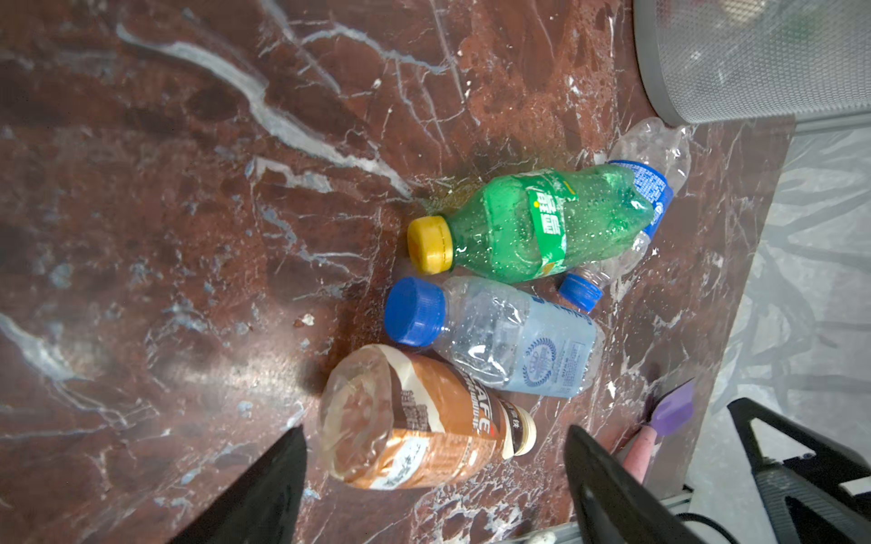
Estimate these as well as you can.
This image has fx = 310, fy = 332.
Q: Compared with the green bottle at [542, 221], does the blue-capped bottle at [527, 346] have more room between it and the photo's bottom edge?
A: no
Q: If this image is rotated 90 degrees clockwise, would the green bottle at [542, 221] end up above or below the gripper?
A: below
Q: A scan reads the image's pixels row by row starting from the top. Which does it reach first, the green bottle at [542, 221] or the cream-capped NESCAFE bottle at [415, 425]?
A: the green bottle
